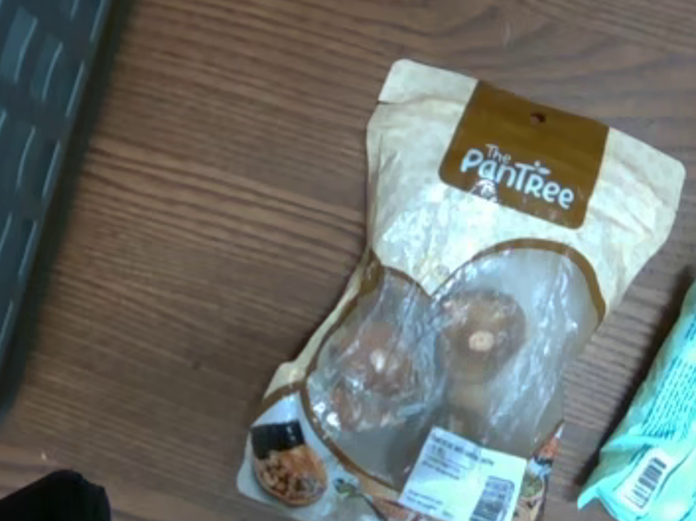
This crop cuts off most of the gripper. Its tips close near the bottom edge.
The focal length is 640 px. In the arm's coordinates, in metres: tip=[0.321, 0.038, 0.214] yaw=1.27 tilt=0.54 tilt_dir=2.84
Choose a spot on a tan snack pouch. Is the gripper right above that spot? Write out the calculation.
Tan snack pouch: at (407, 429)
Spot straight below the gripper: (404, 395)
Gap right in the picture ≈ 0.001 m
Gap up in the picture ≈ -0.016 m
Picture right, in the arm's axes = (cos(yaw), sin(yaw)) = (cos(1.27), sin(1.27)) = (0.296, 0.955)
Picture up, in the arm's axes = (-sin(yaw), cos(yaw)) = (-0.955, 0.296)
Move = gap right × picture right + gap up × picture up = 0.001 × (0.296, 0.955) + (-0.016) × (-0.955, 0.296) = (0.016, -0.004) m
Target = tip + move = (0.321, 0.038) + (0.016, -0.004) = (0.337, 0.034) m
Length of the move = √(0.016² + (-0.004)²) = 0.016 m
Lined up (within 0.02 m)? 0.016 < 0.02, so yes
